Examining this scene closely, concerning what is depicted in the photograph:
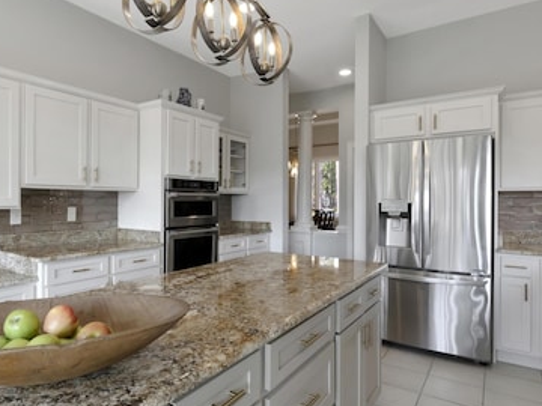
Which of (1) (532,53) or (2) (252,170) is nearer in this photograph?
(1) (532,53)

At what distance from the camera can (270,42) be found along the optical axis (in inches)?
82.7

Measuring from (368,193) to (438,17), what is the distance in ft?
6.03

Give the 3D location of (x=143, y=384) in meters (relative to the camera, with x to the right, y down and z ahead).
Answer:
(-0.28, 0.39, 0.78)

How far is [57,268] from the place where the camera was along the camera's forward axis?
238 centimetres

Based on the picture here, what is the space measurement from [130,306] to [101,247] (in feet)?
6.82

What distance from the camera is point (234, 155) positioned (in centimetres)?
476

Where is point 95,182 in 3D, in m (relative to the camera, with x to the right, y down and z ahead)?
(-1.50, -0.17, 2.99)

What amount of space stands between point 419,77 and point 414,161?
119 centimetres

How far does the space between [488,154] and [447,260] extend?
2.96ft

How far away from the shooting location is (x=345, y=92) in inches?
223

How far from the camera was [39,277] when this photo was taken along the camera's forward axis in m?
2.32

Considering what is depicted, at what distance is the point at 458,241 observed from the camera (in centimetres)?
331

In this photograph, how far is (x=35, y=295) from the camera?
2.32 meters

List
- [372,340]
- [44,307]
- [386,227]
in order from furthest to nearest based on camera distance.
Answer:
[386,227] → [372,340] → [44,307]

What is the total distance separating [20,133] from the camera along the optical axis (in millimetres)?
2435

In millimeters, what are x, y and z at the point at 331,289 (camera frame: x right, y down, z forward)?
(247, 381, 1707)

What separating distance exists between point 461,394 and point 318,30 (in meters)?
3.41

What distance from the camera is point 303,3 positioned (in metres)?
3.41

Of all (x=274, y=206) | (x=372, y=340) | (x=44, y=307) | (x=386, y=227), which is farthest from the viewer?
(x=274, y=206)

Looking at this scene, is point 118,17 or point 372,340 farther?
point 118,17

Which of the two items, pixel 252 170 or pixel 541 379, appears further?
pixel 252 170

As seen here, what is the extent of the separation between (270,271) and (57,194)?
2.06 m
